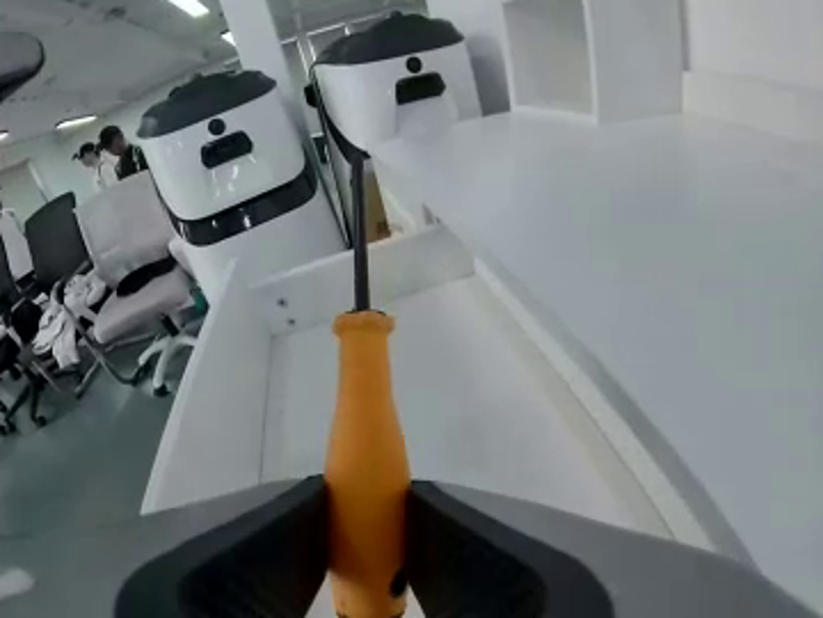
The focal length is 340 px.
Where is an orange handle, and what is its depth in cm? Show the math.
Pixel: (364, 472)
Endpoints: (325, 471), (408, 471)
Span in the image = 408 − 325 = 83 px
True span ≈ 2.5 cm
Distance from the camera = focal length × true span ÷ span in the image = 340 × 2.5 ÷ 83 = 10.2 cm
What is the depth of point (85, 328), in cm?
135.3
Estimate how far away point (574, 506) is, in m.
0.196
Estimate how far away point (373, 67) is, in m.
0.905
